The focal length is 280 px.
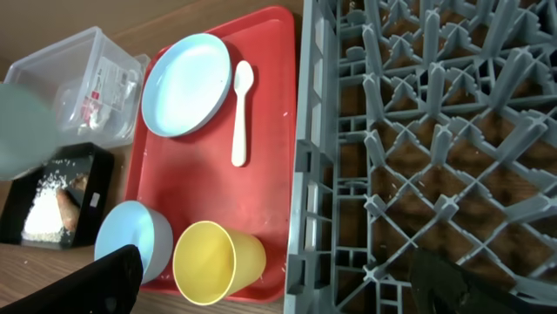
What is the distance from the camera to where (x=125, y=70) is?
0.506 m

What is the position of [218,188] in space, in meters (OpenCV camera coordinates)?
(-0.080, 0.045, 0.390)

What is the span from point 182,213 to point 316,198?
0.751 ft

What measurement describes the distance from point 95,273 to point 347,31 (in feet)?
1.179

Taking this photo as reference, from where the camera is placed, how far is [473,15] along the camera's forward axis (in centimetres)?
29.5

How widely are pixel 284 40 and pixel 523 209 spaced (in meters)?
0.336

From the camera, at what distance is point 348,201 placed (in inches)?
11.88

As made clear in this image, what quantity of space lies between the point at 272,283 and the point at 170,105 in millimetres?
329

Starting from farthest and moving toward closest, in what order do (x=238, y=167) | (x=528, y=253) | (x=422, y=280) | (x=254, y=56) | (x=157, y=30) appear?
(x=157, y=30) → (x=254, y=56) → (x=238, y=167) → (x=528, y=253) → (x=422, y=280)

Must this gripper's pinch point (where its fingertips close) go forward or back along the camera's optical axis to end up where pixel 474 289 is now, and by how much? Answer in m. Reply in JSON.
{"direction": "back", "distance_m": 0.029}

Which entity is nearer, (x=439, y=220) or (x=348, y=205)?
(x=439, y=220)

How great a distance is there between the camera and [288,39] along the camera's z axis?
39.9 centimetres

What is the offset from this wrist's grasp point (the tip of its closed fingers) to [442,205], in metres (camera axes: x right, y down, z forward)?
(0.122, 0.001, 0.109)

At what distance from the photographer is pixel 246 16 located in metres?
0.439

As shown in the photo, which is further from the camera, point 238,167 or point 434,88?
point 238,167

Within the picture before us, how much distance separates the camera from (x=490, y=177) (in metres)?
0.257

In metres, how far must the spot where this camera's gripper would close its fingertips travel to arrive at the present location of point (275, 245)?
0.244

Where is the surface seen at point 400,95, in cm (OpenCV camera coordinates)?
(13.3, -6.4, 29.8)

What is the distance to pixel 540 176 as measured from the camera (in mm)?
224

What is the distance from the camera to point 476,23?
0.291 meters

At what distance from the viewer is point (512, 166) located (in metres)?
0.246

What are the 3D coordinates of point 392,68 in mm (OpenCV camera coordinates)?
(132, -99, 318)

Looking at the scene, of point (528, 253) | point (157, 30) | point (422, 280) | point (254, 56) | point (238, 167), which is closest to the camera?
point (422, 280)

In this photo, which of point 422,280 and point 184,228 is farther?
point 184,228

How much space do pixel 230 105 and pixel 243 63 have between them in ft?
0.215

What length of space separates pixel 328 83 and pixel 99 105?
1.227 ft

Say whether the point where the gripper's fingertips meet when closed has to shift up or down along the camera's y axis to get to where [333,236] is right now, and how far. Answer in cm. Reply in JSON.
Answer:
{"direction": "down", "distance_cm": 4.8}
